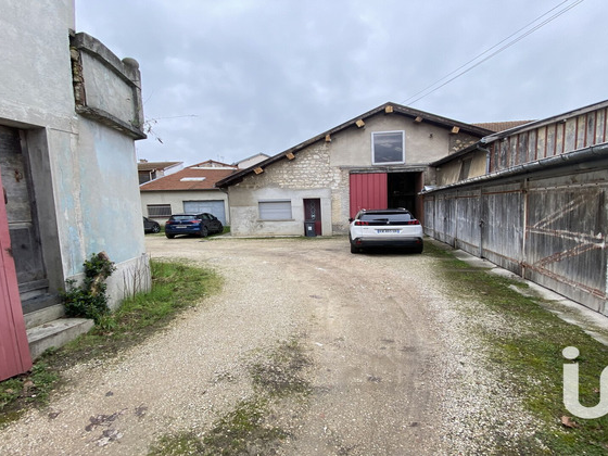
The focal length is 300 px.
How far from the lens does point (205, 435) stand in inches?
81.0

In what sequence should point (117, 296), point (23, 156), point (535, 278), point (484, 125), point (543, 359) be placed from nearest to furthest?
point (543, 359)
point (23, 156)
point (117, 296)
point (535, 278)
point (484, 125)

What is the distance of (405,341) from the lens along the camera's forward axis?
11.6 ft

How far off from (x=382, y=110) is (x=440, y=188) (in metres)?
5.78

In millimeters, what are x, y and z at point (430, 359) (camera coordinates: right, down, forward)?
(1266, 1325, 3095)

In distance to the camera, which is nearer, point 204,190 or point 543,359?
point 543,359

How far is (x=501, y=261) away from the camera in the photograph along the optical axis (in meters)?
7.21

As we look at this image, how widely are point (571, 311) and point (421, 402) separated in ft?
11.2

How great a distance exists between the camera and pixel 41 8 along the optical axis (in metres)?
3.47

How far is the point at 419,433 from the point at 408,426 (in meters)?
0.09

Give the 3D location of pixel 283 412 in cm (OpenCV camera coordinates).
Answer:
(-16, 139, 230)

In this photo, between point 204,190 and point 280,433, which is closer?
point 280,433

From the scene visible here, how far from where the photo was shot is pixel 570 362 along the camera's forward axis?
2957mm

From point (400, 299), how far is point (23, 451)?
4629mm

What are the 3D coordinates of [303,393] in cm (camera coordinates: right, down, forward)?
(-1, 138, 254)

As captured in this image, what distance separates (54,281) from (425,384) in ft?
14.3

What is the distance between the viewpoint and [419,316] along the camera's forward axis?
4300 mm

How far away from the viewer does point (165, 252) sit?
11.2m

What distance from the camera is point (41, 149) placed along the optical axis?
11.6ft

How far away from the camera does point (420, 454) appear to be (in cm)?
191

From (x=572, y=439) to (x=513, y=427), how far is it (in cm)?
32

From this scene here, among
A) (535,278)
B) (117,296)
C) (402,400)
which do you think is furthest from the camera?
(535,278)

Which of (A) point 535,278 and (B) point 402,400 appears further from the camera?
(A) point 535,278
